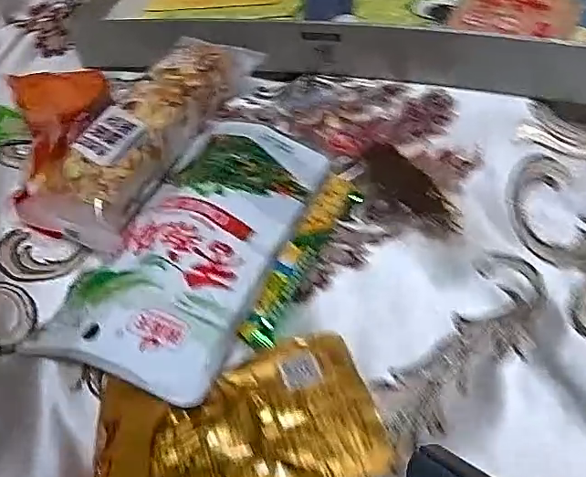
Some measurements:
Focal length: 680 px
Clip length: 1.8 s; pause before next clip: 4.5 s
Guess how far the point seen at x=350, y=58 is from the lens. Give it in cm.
37.6 cm.
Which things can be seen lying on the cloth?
White pouch, gold packet, clear packet, orange-red packet, slim green-and-yellow packet
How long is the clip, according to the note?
1.8 s
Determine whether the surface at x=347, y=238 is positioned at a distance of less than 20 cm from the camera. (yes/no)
No.
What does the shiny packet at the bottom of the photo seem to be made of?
Metallic foil or foil-like plastic
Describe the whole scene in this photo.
Several packaged items, apparently snacks, lie close together on a white patterned cloth with swirls and dark reddish floral motifs. A grey edge runs across the top of the view, with colourful printed shapes beyond it. The picture is somewhat blurred.
